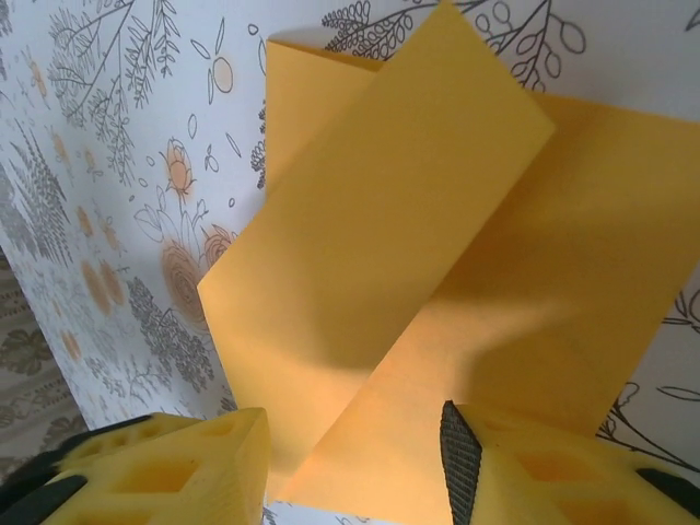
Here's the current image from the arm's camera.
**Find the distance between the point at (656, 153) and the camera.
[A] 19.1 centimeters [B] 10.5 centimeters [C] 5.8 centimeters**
C

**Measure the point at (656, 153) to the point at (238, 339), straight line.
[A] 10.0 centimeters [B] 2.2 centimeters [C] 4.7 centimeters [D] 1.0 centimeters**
A

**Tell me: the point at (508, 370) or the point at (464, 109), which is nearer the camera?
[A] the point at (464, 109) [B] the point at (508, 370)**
A

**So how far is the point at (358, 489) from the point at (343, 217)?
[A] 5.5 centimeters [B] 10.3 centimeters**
B

